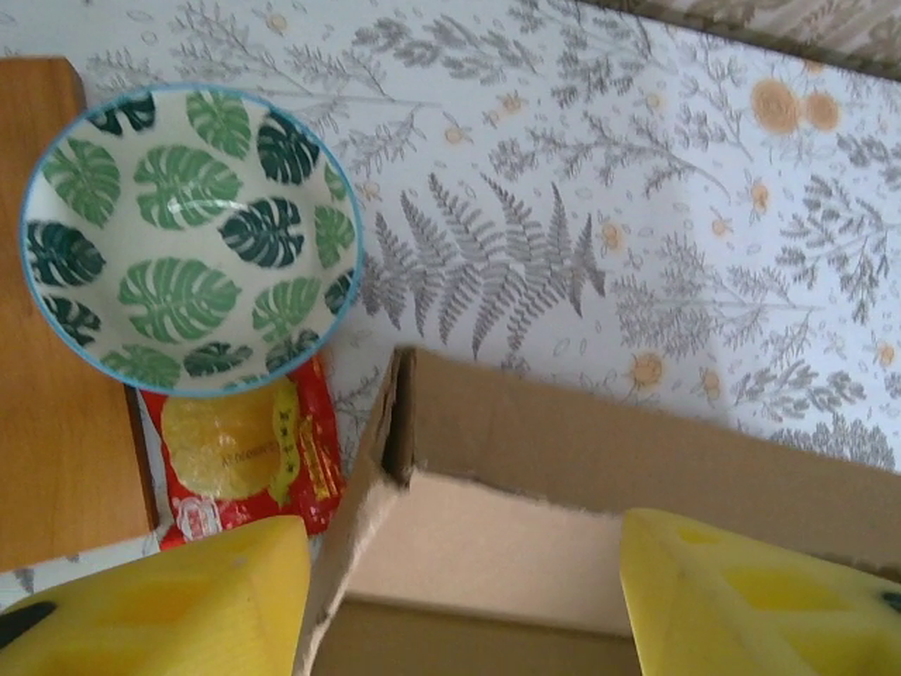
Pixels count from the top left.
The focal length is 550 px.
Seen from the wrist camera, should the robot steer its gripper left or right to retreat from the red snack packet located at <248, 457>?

right

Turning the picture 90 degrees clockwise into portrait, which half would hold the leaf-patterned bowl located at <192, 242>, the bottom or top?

top

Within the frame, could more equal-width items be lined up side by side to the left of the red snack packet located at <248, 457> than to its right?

no

